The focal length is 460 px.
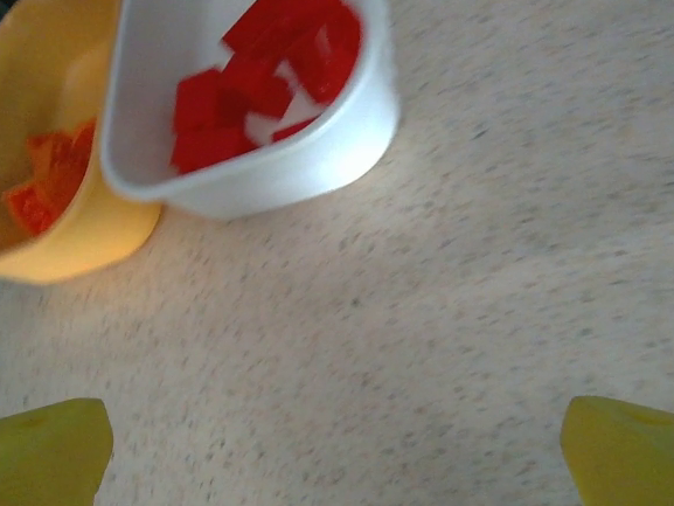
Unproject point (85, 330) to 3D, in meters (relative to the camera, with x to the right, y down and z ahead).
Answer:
(-0.171, 0.052, 0.306)

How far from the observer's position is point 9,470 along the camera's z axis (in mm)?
65

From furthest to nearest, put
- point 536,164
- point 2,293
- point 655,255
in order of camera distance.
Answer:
point 2,293
point 536,164
point 655,255

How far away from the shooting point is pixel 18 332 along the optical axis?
339 millimetres

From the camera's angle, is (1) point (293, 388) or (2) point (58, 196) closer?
(1) point (293, 388)

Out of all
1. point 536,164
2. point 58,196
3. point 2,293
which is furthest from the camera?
point 2,293

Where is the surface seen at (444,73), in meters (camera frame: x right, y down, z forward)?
(0.057, -0.096, 0.243)

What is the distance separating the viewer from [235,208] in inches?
9.81

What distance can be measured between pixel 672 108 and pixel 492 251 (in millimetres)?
92

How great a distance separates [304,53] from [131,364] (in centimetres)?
21.2

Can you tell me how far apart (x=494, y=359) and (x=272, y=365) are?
108 millimetres

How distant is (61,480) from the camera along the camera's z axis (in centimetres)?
7.8

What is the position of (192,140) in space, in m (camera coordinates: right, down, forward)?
(-0.085, -0.066, 0.265)

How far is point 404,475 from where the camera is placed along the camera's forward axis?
0.190 meters

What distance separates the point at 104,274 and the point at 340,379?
19.7cm

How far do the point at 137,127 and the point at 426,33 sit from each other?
176 millimetres

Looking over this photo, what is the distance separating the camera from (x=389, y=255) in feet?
0.736

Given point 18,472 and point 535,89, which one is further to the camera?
point 535,89

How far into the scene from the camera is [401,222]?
22.7cm

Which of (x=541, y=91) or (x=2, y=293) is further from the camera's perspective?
(x=2, y=293)

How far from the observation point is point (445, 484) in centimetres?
18.3

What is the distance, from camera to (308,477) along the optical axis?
207 mm
